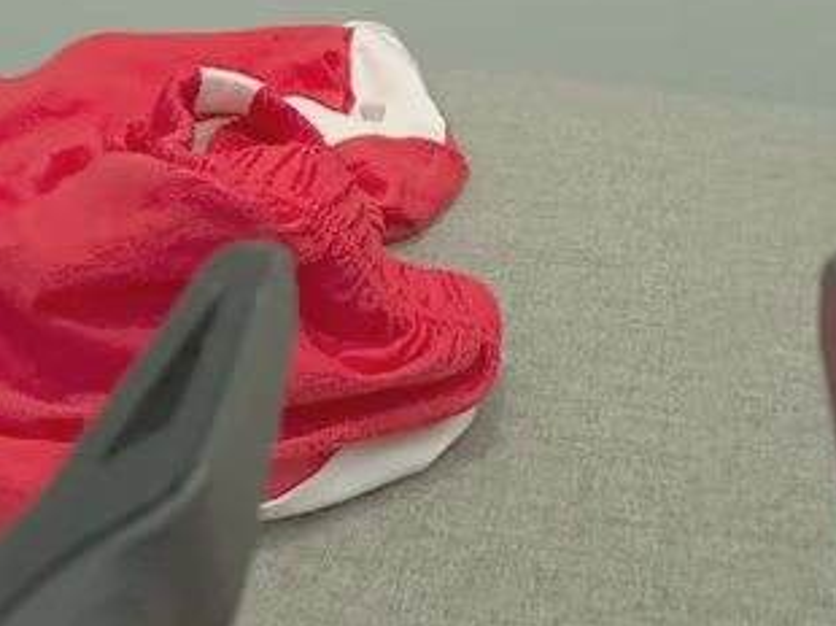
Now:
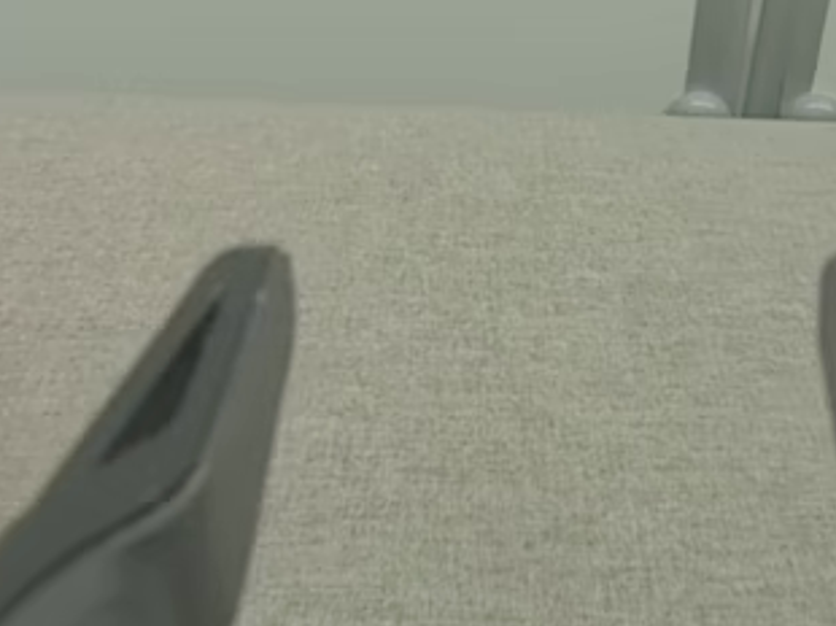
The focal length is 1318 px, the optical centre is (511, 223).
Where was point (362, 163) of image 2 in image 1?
[787, 147]
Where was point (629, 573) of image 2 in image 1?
out of view
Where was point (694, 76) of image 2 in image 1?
out of view
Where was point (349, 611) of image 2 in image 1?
out of view
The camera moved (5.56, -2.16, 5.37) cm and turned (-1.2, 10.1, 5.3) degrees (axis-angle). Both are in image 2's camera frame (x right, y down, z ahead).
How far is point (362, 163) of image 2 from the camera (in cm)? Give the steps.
In image 1: (787, 147)
Lens distortion: small
With the camera's turn undone = (787, 147) rotated by (1.2, -10.1, -5.3) degrees = (542, 107)
Shift in x = 542 - 362 = 180 px
Pixels from centre = 542 - 511 = 31 px
Depth = (focal length * move right - pixels from centre * move ahead) / shift = (1318 * 5.56 - 31 * 5.37) / 180 = (7328.08 - 166.47) / 180 = 7161.61 / 180 = 39.8 cm
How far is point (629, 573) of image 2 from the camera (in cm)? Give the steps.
In image 1: out of view, so can't triangulate
Depth by eye: about 25.6 cm
